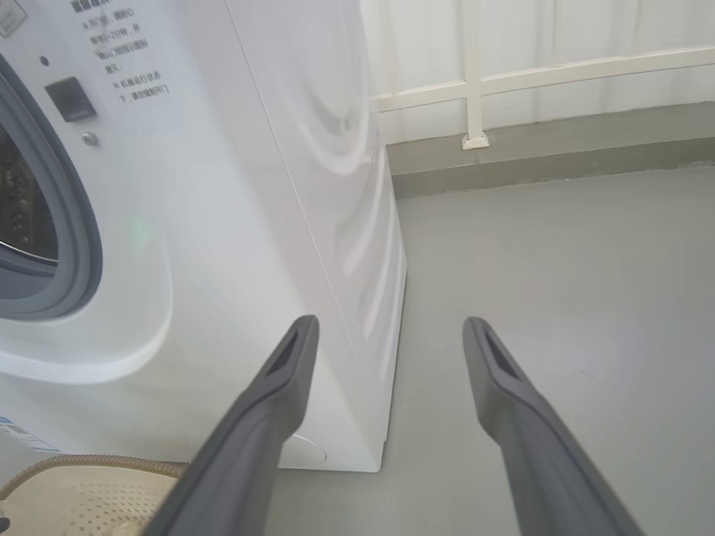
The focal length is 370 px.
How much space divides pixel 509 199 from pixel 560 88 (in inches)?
15.70

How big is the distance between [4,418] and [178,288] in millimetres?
477

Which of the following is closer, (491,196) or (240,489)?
(240,489)

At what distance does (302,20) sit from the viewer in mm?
306

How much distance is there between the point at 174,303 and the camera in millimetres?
286

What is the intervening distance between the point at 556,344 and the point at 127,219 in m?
0.56

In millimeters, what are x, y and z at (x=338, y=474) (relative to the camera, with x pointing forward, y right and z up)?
(460, -26, -269)

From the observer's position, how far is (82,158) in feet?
0.81

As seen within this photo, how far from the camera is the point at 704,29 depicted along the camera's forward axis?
820 millimetres

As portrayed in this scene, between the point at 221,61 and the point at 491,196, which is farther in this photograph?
the point at 491,196

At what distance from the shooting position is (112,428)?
1.497ft

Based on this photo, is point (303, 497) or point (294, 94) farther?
point (303, 497)

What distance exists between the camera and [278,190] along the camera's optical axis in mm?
245

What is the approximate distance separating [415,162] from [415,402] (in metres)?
0.75

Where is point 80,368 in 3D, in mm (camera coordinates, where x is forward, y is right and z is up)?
(399, -298, -109)

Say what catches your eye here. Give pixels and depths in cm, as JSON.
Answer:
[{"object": "white railing", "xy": [573, 66], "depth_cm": 91.9}, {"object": "round filter cap", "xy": [304, 451], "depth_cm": 41.3}]

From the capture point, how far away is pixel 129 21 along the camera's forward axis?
0.17 metres

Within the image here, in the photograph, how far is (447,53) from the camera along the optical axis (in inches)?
38.87
